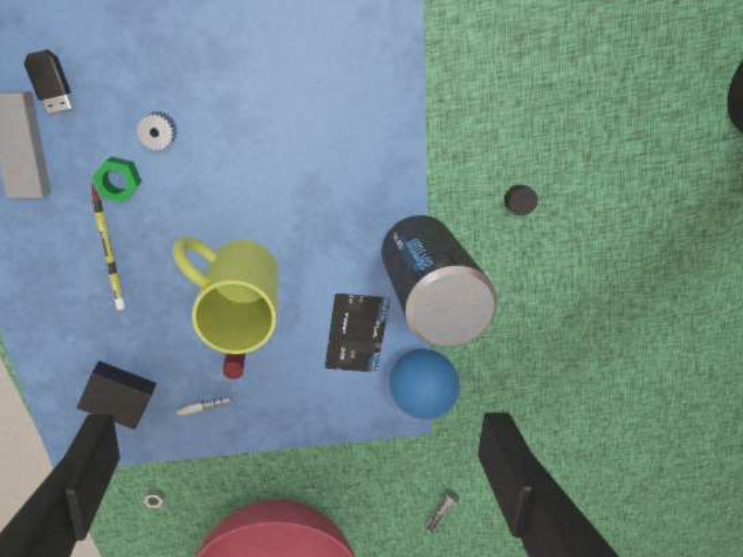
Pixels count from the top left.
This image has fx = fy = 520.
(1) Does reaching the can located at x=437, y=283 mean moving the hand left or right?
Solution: Right.
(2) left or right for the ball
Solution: Right.
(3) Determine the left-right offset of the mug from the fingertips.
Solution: Left: 6.3cm.
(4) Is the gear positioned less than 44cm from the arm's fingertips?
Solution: Yes.
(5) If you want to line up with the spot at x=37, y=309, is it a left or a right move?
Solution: Left.
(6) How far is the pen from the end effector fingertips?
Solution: 37.6cm.
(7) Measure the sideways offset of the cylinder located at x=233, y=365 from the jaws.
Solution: Left: 6.1cm.
